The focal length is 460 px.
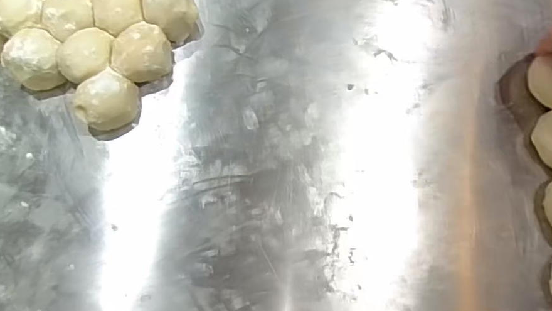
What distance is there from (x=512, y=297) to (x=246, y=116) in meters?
0.251

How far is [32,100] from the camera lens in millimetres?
367

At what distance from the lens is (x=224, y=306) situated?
13.87 inches

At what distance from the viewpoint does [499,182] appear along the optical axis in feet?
1.348

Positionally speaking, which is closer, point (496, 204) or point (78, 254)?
point (78, 254)

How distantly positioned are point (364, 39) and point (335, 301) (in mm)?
227

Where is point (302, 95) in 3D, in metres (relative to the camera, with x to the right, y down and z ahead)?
(0.021, -0.052, 0.403)

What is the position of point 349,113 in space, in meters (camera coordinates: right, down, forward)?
(0.062, -0.037, 0.407)

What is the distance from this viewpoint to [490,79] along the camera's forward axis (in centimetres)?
43.0

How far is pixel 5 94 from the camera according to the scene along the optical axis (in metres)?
0.368

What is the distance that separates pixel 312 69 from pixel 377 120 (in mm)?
71

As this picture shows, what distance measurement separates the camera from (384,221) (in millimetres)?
390

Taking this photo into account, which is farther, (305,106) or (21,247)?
(305,106)

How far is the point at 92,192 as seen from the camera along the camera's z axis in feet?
1.178

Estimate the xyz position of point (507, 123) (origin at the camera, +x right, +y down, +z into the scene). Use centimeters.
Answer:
(19.7, -2.9, 42.4)

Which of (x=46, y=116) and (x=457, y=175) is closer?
(x=46, y=116)

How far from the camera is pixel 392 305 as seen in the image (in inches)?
14.79

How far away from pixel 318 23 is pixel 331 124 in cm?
9.6

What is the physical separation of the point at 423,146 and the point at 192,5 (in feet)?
0.742

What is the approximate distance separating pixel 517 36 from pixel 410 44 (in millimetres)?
100

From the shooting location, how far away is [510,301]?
39.1cm
